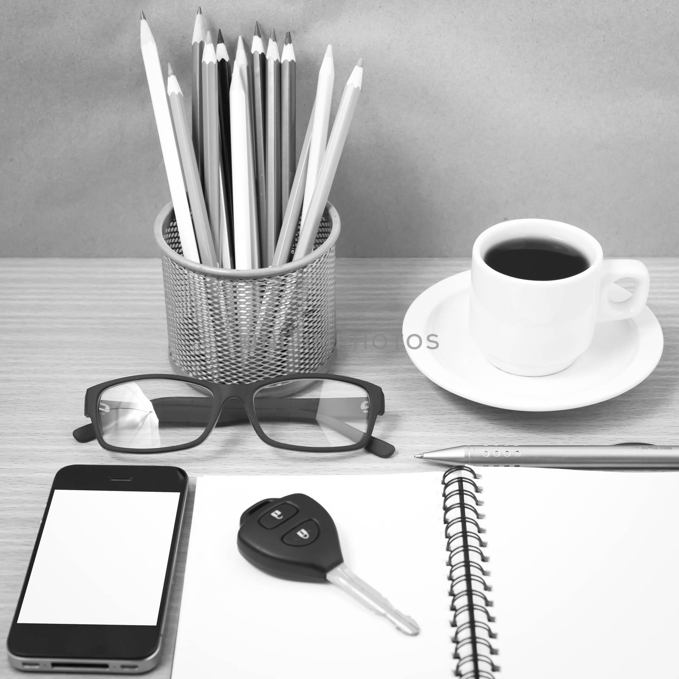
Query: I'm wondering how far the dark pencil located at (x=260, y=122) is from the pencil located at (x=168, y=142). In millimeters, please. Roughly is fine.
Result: 49 mm
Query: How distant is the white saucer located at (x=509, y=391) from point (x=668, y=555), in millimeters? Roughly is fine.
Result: 114 mm
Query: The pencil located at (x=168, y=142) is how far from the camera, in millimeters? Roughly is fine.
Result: 566 mm
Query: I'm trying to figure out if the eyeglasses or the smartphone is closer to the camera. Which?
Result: the smartphone
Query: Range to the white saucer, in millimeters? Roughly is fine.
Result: 572 mm
